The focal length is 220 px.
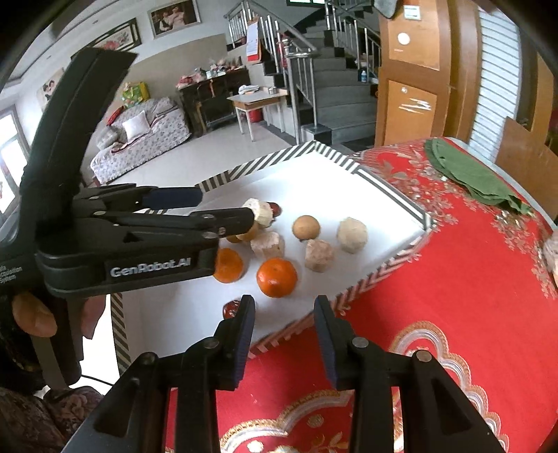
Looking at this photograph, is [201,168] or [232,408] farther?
[201,168]

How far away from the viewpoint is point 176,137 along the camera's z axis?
8.233ft

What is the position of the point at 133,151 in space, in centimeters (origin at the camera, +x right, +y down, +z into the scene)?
(-205.0, -134.7, 226.0)

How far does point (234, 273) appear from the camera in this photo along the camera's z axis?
0.19m

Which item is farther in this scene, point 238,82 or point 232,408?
point 238,82

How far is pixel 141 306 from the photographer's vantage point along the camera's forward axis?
19.9cm

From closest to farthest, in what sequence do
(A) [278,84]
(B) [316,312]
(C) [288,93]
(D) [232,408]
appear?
(B) [316,312], (D) [232,408], (C) [288,93], (A) [278,84]

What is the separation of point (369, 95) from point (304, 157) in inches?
107.88

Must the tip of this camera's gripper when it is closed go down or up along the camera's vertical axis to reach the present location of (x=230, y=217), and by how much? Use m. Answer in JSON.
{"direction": "up", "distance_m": 0.055}

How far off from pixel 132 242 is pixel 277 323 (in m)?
0.14

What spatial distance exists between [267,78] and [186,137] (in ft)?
4.69

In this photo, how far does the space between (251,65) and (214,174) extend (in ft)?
5.77

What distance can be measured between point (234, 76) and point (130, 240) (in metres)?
3.31

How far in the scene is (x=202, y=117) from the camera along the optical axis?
2502mm

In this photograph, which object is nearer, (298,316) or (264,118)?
(298,316)

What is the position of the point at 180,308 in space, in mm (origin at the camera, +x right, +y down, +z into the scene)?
(-101, 61, 194)

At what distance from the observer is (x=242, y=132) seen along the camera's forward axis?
242.3 centimetres

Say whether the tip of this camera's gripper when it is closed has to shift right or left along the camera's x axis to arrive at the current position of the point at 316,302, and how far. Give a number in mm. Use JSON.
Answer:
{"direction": "right", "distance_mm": 19}

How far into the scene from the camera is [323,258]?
7.60 inches

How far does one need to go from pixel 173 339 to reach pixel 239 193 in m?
0.21

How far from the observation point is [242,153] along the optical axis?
2.02 m

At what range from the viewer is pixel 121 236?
67 mm

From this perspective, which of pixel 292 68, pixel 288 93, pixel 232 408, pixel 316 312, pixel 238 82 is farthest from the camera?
pixel 238 82

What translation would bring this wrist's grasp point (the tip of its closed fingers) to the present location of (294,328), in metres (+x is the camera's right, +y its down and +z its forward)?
(0.009, 0.022, 0.018)

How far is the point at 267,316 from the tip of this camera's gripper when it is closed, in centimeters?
5.7

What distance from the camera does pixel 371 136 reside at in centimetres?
209.9

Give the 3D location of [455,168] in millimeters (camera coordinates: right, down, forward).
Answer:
(321, -145, 275)
